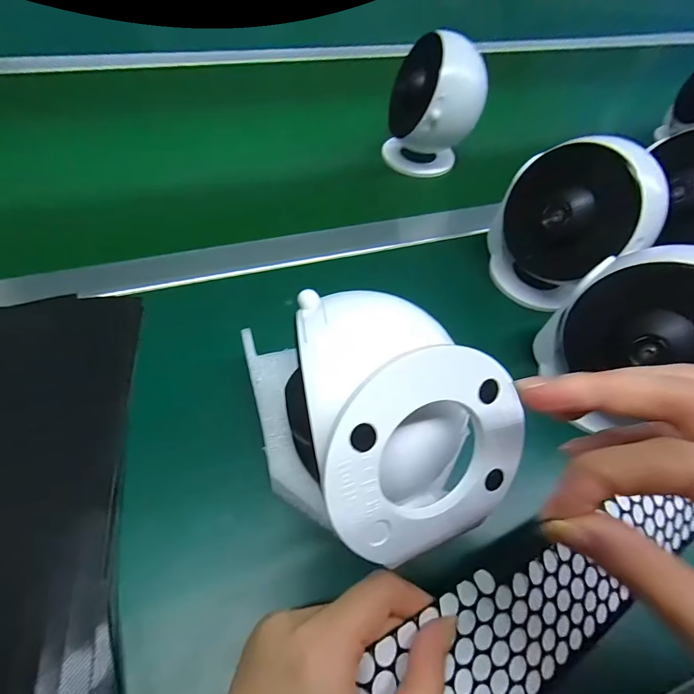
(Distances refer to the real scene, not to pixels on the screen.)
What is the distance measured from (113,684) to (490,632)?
0.575 feet

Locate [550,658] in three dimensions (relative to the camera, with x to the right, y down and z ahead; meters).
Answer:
(0.093, 0.142, 0.181)

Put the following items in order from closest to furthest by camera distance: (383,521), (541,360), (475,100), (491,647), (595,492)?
1. (595,492)
2. (383,521)
3. (491,647)
4. (541,360)
5. (475,100)

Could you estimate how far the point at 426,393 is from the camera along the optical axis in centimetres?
14.4

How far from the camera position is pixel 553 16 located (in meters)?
1.496

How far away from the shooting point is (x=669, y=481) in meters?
0.100

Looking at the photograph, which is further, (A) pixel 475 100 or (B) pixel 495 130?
(B) pixel 495 130

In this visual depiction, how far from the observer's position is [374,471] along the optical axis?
0.138 metres

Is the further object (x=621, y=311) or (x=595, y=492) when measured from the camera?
(x=621, y=311)

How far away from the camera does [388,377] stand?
0.454 ft

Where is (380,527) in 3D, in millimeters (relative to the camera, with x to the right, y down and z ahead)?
(12, 66, 144)

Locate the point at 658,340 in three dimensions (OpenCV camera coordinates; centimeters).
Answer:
(17.3, -0.4, 22.0)

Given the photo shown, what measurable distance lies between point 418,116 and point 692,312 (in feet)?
1.001

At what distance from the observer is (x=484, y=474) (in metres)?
0.160

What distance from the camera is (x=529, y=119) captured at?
1.562 meters

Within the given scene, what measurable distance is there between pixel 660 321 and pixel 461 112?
292mm

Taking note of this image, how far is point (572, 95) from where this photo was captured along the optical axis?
1.432m

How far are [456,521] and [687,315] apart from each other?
178 millimetres

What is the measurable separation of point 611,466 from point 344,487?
0.260 feet

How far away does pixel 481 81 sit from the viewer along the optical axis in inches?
15.65

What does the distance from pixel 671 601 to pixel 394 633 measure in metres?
0.100

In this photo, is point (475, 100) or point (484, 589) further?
point (475, 100)

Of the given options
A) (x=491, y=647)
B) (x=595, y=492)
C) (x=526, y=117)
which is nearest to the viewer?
(x=595, y=492)
